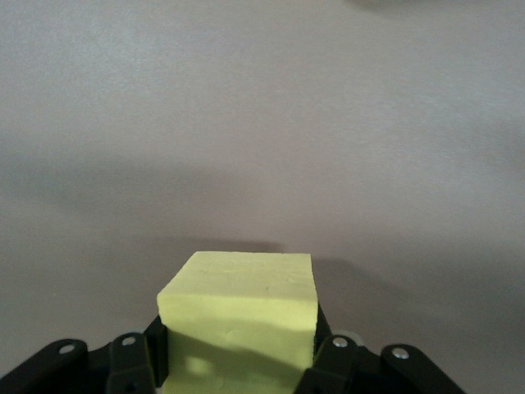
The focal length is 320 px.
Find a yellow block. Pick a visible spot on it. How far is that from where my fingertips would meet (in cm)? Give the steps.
Where the fingertips would meet: at (245, 320), depth ≈ 16.4 cm
Yellow block: at (238, 312), depth ≈ 11.6 cm
Forward = object depth − fingertip depth = 11.6 − 16.4 = -4.8 cm
Right of the fingertips ≈ 0.1 cm
Down from the fingertips ≈ -2.1 cm
Total distance = √(forward² + right² + down²) = √((-4.8)² + 0.1² + (-2.1)²) = 5.2 cm
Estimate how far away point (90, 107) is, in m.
0.211
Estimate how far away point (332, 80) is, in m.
0.196
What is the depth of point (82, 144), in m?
0.216
